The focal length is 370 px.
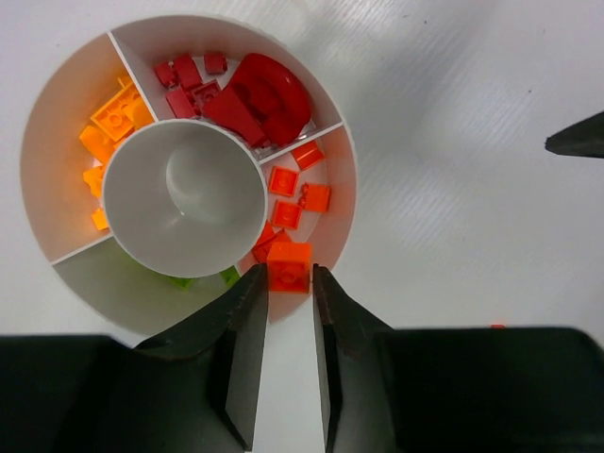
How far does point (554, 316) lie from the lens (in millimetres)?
315

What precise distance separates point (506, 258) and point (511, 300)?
39 mm

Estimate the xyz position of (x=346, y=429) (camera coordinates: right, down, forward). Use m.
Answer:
(0.007, 0.035, 0.063)

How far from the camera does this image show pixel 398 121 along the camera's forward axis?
26.1cm

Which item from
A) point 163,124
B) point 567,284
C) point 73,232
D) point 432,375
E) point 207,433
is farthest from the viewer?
point 567,284

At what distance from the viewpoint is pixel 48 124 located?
162 millimetres

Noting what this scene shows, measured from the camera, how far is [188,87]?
0.201m

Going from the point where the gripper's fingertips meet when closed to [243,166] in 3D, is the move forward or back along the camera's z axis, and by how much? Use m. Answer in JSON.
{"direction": "forward", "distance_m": 0.064}

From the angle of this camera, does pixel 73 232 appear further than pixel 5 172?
No

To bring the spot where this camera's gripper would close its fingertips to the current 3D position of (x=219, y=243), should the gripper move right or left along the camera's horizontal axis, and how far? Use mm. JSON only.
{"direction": "left", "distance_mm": 32}

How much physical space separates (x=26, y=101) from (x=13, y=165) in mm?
42

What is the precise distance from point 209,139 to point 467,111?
185mm

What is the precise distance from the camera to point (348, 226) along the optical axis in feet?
0.584

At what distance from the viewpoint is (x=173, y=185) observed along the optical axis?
0.725ft

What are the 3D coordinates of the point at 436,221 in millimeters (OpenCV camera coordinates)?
(100, -4, 281)

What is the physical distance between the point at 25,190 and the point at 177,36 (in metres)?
0.095

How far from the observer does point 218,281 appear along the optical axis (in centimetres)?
24.3

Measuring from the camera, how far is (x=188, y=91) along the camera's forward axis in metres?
0.202

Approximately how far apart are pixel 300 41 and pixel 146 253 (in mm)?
173

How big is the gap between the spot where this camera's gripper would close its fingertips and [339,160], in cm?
7.4

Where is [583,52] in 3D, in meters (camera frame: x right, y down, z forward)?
(0.203, -0.127, 0.267)

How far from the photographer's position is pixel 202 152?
21.1cm

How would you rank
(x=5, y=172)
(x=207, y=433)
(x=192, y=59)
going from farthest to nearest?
(x=5, y=172)
(x=192, y=59)
(x=207, y=433)

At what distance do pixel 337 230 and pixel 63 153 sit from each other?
14.3 centimetres

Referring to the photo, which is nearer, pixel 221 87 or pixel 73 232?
pixel 73 232

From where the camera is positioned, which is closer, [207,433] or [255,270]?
[207,433]

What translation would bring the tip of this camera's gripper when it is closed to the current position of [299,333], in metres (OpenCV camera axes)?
(0.002, 0.064, 0.138)
